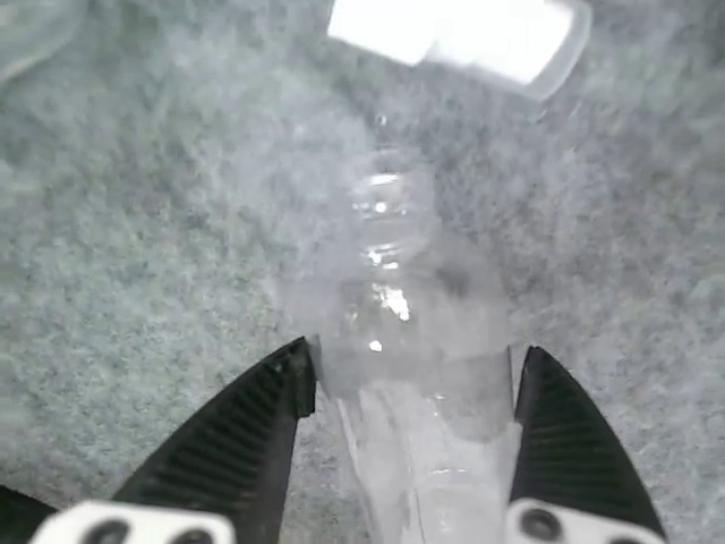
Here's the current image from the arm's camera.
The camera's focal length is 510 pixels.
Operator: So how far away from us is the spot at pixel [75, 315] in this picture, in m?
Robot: I'd estimate 0.139 m.
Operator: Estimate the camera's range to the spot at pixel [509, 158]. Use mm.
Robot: Maybe 117 mm.
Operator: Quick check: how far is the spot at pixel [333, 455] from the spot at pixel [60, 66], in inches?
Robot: approx 5.0 in
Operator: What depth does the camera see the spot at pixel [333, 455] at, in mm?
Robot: Maybe 164 mm.
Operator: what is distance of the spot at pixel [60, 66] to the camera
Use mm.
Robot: Close to 109 mm.
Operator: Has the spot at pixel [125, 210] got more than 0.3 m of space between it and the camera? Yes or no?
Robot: No
